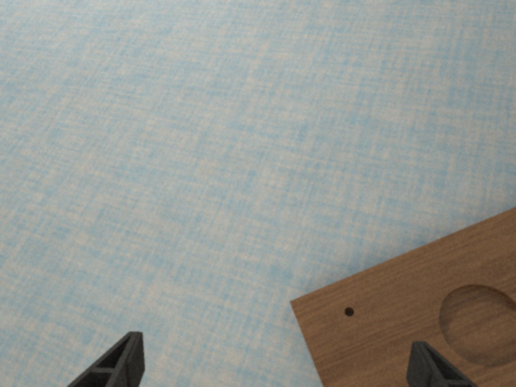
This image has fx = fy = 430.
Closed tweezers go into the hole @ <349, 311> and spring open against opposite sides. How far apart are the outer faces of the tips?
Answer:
approx. 0.5 centimeters
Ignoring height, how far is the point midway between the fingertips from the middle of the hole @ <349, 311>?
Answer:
approx. 4.1 centimeters
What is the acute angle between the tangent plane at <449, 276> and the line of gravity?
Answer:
approx. 90 deg
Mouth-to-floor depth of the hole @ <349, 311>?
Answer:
approx. 0.7 centimeters
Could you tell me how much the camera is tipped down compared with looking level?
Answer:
approx. 58 deg
